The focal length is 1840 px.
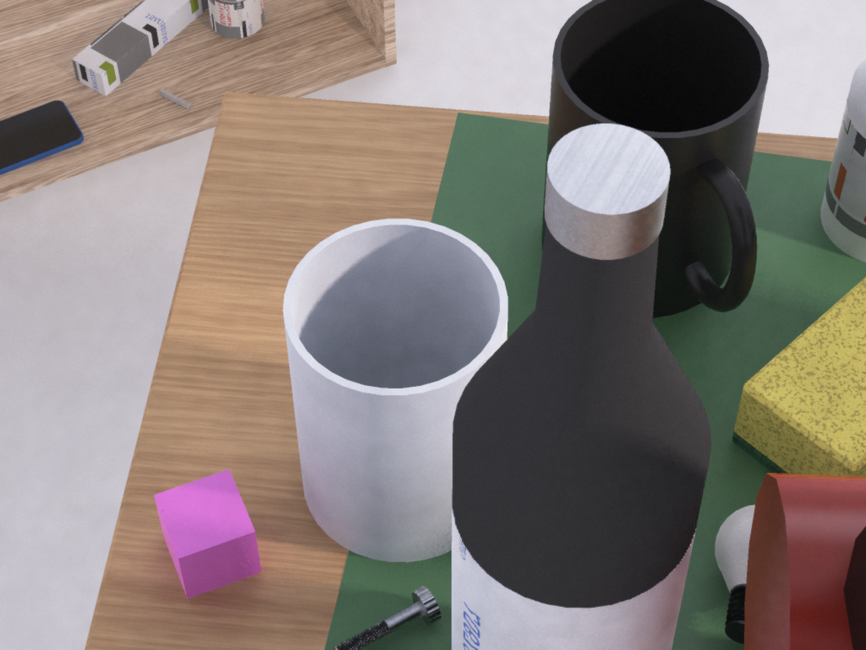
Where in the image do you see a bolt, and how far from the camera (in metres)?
(397, 620), 0.702 metres

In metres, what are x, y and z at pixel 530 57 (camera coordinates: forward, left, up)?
(2.163, -0.115, 0.314)

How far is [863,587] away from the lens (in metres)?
0.492

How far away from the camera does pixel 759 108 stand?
2.407 ft

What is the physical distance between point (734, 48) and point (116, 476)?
3.815 ft

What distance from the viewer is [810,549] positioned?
52.3 centimetres

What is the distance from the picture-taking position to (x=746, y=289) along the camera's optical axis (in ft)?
2.433

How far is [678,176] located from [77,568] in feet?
3.748

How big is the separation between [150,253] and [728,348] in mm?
1269

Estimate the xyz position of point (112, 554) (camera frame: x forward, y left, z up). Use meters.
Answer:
(0.733, 0.127, -0.091)

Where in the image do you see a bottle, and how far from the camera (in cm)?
(581,430), 50.0 cm

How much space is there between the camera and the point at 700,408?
53.8 cm

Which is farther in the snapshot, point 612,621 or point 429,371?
point 429,371

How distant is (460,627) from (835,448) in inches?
7.44

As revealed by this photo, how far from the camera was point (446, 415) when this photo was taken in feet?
2.153

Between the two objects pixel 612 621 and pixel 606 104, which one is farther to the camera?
pixel 606 104

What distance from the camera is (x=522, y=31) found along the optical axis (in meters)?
2.189

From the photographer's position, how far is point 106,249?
1988 millimetres

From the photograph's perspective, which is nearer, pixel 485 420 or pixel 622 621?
pixel 485 420
